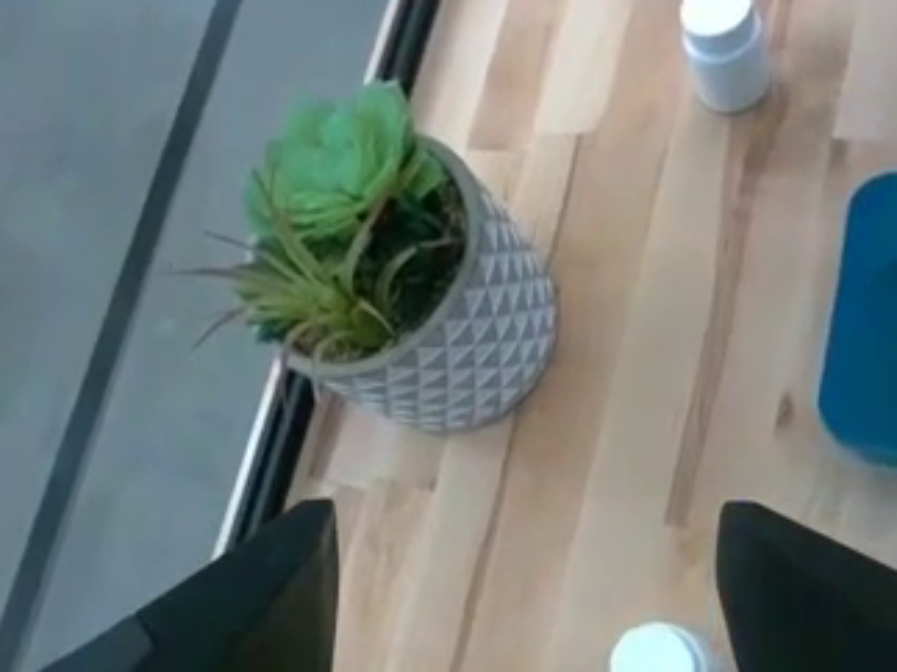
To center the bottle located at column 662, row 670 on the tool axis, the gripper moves 7.9 centimetres right and 18.7 centimetres down.
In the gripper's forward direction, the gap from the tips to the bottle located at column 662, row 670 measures 21.8 centimetres.
